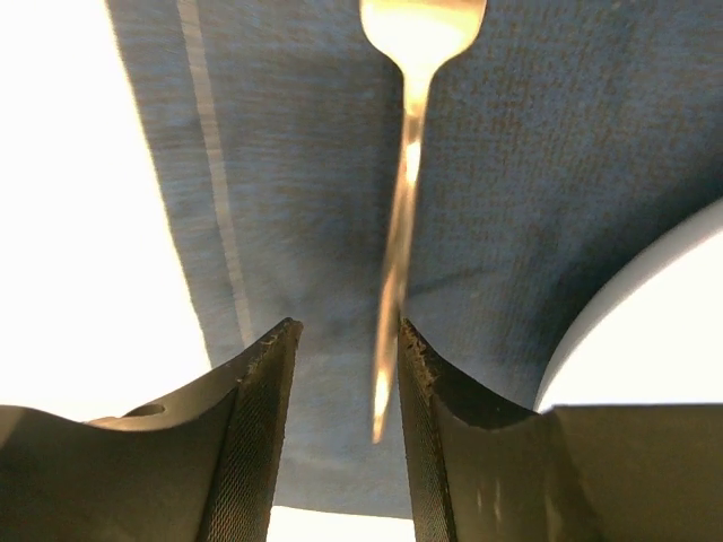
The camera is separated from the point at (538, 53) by 4.0 inches.
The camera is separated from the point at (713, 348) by 6.1 inches.
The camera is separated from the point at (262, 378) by 4.0 inches.
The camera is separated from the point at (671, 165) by 4.6 inches.
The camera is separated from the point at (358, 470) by 9.1 inches.
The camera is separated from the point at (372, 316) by 6.3 inches.
